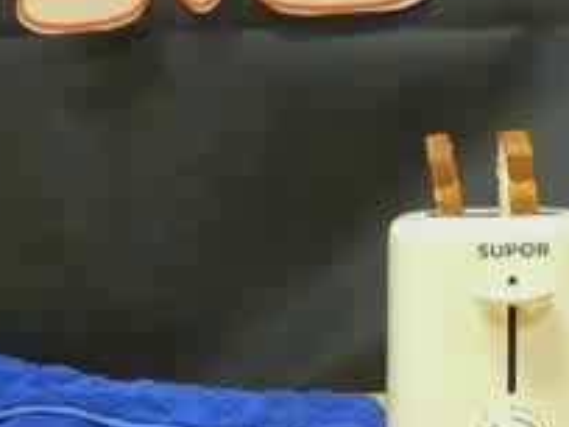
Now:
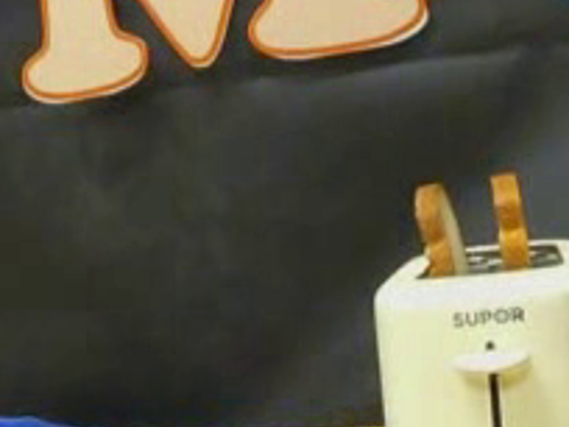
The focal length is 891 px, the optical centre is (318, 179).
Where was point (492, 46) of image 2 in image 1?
[490, 22]
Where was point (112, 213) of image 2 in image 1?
[85, 154]
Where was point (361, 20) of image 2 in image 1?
out of view
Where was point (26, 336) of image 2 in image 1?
out of view
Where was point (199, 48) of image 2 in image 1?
out of view
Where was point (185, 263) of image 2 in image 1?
[154, 212]
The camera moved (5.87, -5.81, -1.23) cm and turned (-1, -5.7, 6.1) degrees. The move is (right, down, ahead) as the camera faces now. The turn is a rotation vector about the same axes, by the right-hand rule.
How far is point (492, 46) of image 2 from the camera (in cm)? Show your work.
In image 1: (490, 22)
Lens distortion: too large to triangulate
Depth by eye ≈ 75.2 cm
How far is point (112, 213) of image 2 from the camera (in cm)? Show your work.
In image 1: (85, 154)
Lens distortion: too large to triangulate
Depth by eye ≈ 83.1 cm
